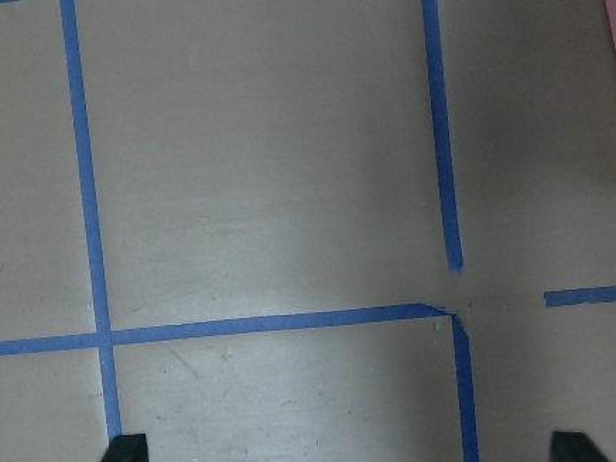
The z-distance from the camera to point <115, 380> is 0.453 metres.
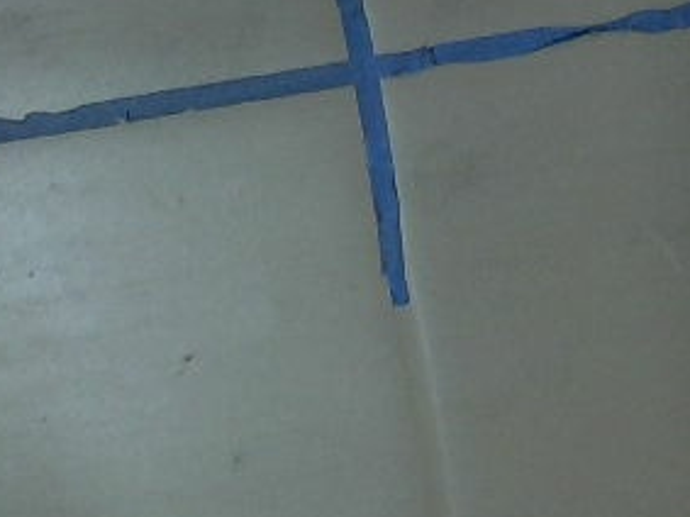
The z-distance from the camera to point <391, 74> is 0.438 metres.
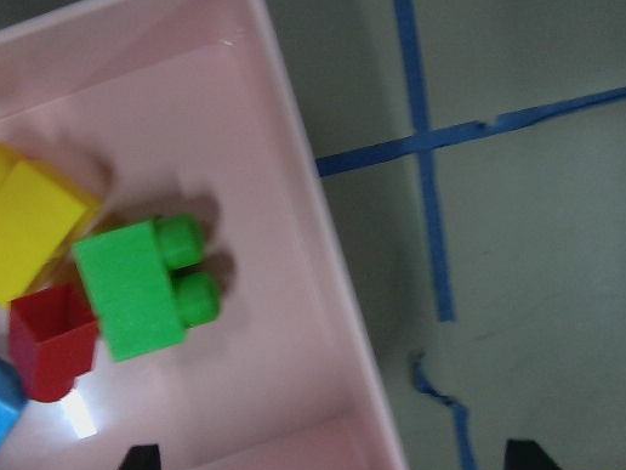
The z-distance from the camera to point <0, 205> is 0.254 metres.
